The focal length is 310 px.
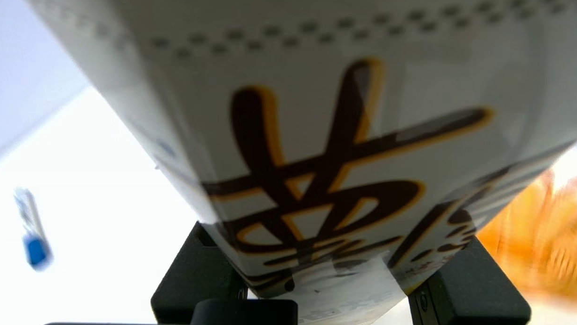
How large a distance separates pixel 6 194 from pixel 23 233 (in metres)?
0.108

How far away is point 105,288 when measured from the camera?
1.049 feet

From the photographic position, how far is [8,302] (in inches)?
12.98

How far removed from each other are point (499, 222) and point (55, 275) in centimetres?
45.8

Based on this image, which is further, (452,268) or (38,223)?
(38,223)

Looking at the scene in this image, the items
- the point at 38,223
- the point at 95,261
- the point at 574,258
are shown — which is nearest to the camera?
the point at 574,258

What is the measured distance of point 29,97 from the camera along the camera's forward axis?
0.519m

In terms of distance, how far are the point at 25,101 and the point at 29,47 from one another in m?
0.088

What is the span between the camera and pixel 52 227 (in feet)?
1.294

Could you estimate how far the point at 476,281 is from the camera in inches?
3.17

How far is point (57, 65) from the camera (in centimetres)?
54.4

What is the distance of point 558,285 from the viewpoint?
23.4 cm

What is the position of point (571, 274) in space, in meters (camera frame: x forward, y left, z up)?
(0.232, -0.222, -0.088)

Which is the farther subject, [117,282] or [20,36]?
[20,36]

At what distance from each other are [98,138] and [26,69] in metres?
0.159

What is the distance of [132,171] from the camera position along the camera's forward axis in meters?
0.440

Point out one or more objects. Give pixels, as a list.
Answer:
- box [320, 135]

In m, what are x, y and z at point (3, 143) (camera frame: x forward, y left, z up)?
(0.502, 0.463, 0.031)
